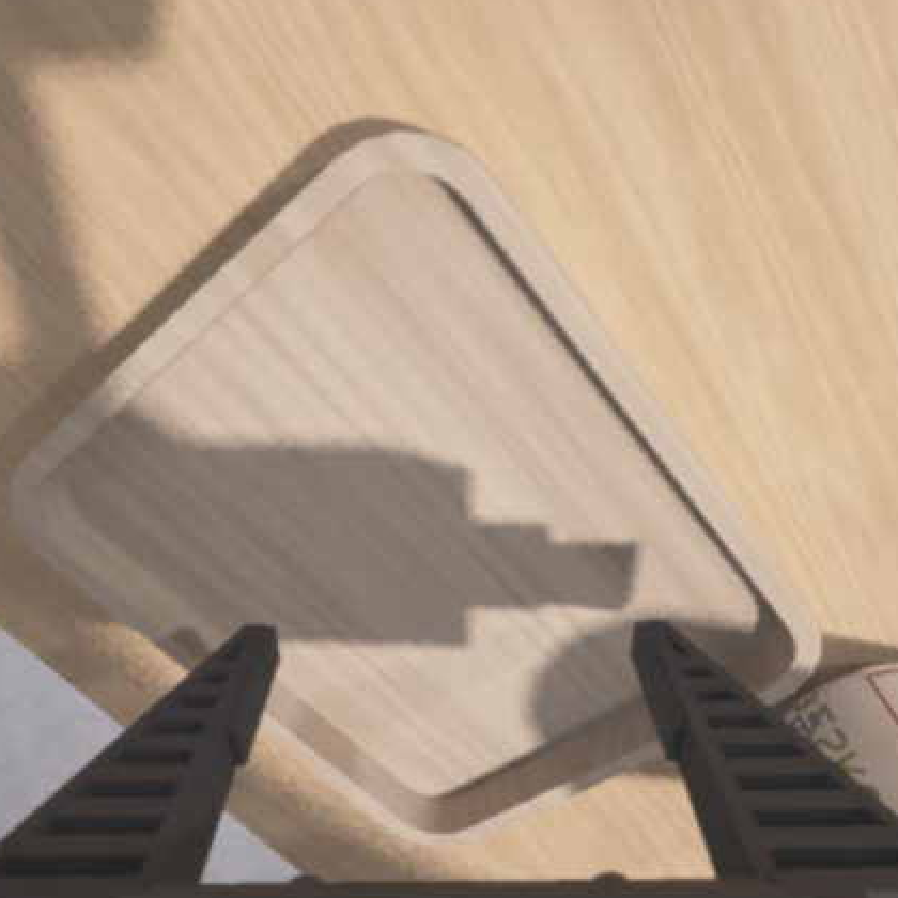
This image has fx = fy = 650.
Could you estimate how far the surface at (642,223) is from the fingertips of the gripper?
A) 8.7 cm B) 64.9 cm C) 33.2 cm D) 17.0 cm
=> A
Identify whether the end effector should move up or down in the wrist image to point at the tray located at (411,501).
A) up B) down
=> A
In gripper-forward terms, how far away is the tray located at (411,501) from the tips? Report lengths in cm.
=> 1.4 cm.
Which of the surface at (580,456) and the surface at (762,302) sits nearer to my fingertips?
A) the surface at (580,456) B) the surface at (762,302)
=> A
